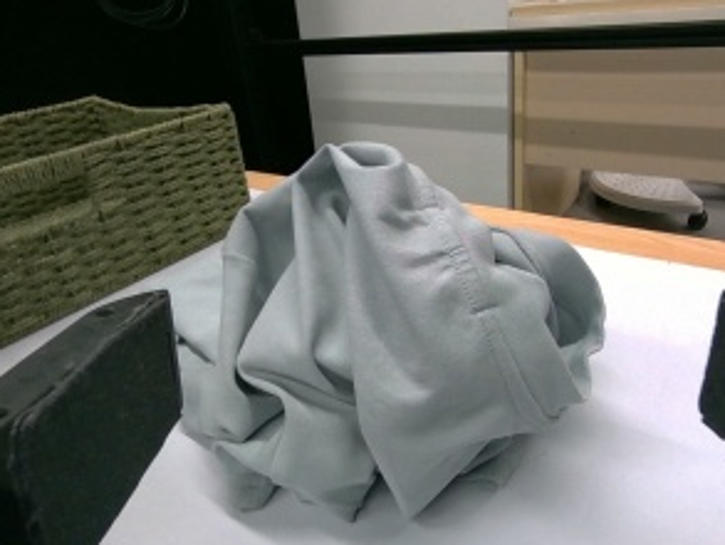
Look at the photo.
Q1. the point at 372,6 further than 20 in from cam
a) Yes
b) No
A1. a)

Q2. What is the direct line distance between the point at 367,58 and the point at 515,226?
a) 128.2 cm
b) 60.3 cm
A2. a)

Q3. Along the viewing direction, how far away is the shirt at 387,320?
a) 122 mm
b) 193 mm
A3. b)

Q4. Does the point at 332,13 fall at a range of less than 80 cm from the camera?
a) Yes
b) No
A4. b)

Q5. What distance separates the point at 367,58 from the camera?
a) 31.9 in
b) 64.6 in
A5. b)

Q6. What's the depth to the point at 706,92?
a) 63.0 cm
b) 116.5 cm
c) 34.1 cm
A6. b)

